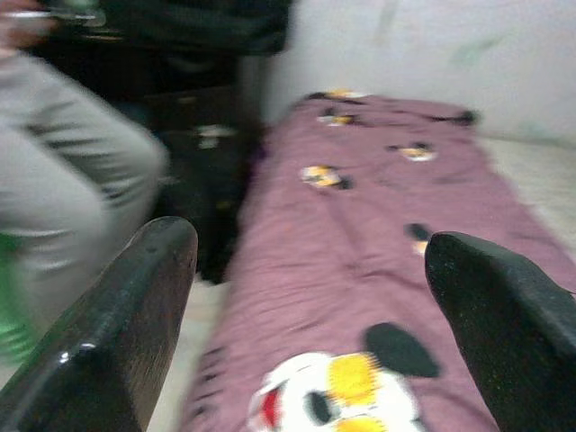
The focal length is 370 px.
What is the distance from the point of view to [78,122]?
2.684 ft

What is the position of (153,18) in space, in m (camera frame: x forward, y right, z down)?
(0.927, -0.348, -0.500)

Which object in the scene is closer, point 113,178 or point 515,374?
point 515,374

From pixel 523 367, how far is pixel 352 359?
424 millimetres

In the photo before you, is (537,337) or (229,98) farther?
(229,98)

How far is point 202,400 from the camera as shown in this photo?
16.81 inches

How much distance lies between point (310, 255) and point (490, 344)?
0.558 metres

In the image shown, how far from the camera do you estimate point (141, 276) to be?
68 millimetres

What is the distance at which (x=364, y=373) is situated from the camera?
0.442 m

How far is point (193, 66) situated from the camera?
971 mm

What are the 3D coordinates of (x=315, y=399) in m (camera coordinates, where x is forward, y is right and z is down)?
(0.408, 0.028, 0.205)

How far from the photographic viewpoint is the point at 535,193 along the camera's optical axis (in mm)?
972

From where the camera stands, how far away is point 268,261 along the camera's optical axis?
60.9 centimetres

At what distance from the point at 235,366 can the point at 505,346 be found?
425 millimetres

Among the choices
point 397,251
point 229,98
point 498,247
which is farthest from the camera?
point 229,98

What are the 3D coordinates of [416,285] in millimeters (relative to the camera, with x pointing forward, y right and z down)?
(583, 200, 112)

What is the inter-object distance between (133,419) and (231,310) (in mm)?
496

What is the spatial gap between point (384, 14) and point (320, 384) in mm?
1191

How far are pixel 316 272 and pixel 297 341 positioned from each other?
142 mm

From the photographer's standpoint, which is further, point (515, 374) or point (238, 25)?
point (238, 25)

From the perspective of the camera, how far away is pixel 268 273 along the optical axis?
58.6 cm

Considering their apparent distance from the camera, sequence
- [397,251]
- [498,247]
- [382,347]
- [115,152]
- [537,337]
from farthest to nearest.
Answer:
1. [115,152]
2. [397,251]
3. [382,347]
4. [498,247]
5. [537,337]

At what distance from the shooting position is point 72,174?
26.97 inches
